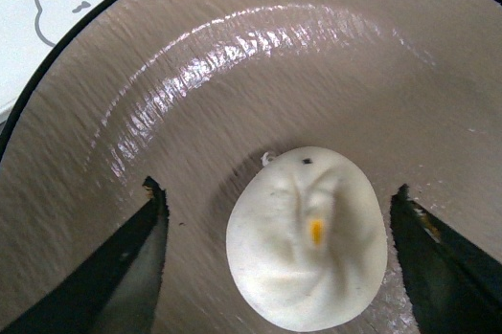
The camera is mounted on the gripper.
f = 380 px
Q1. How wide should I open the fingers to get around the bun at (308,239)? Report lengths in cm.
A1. Around 5.4 centimetres

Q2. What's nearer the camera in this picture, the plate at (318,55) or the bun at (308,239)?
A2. The bun

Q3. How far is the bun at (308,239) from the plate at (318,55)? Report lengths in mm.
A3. Around 84 millimetres

